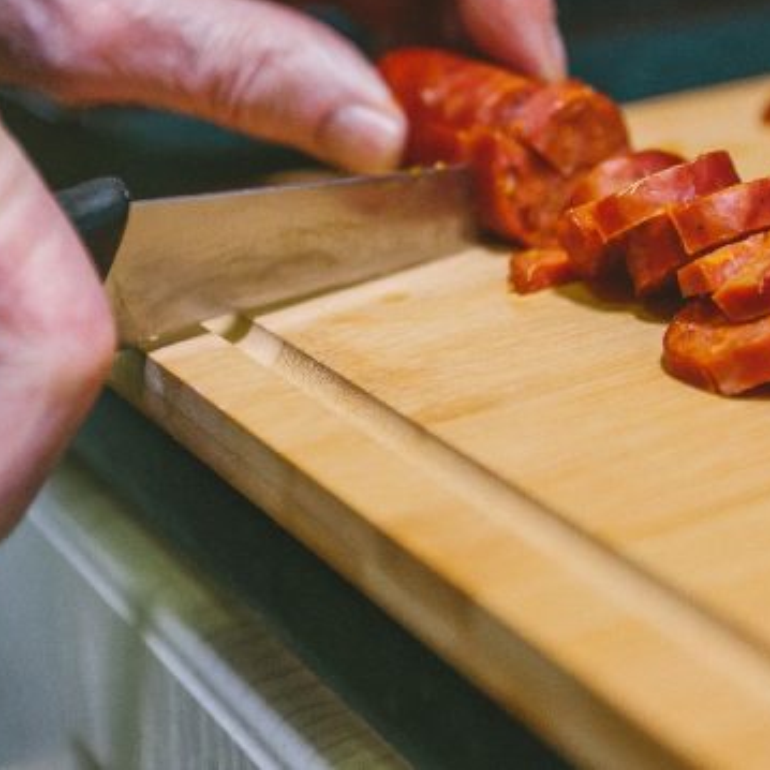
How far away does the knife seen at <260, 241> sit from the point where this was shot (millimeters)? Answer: Roughly 371 millimeters.
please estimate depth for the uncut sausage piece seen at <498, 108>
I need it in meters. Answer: Its depth is about 0.400 meters.
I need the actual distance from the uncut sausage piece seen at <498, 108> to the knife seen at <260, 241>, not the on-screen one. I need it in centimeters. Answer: Just about 5.3 centimeters.
